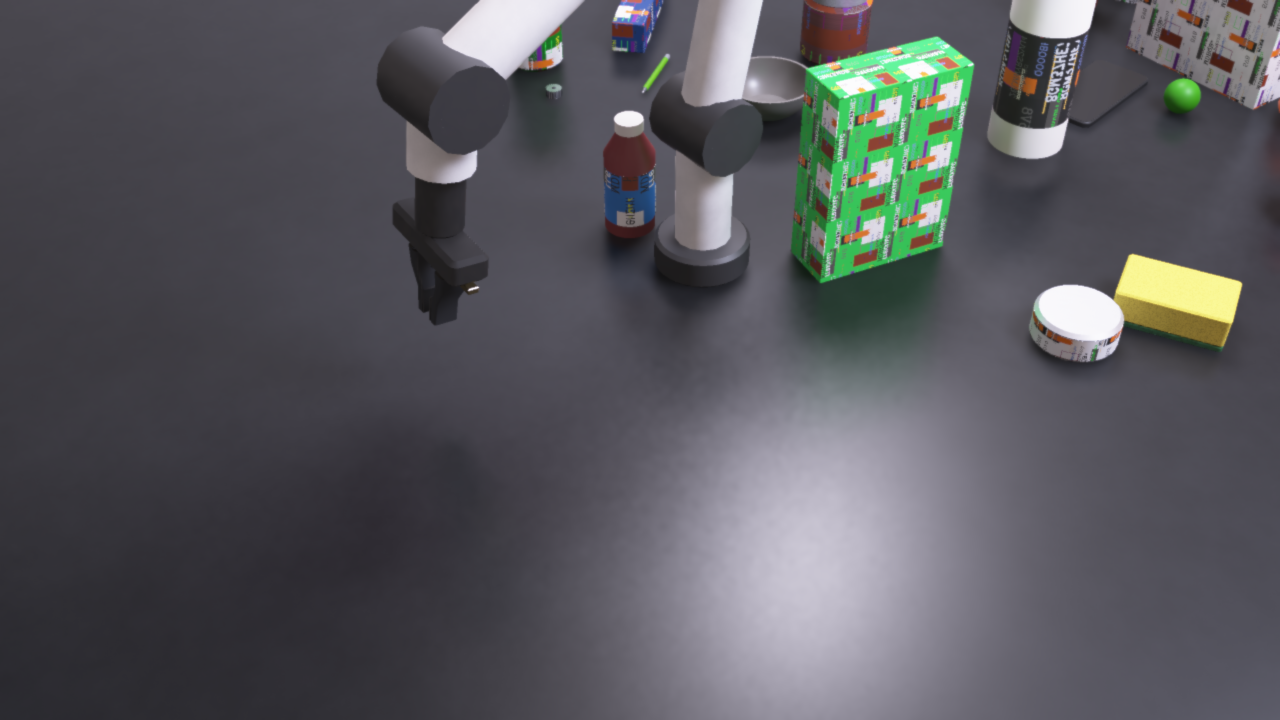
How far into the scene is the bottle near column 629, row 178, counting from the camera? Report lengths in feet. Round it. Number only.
5
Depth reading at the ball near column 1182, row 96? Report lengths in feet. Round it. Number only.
5
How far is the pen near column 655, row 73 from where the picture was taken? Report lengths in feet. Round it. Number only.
6
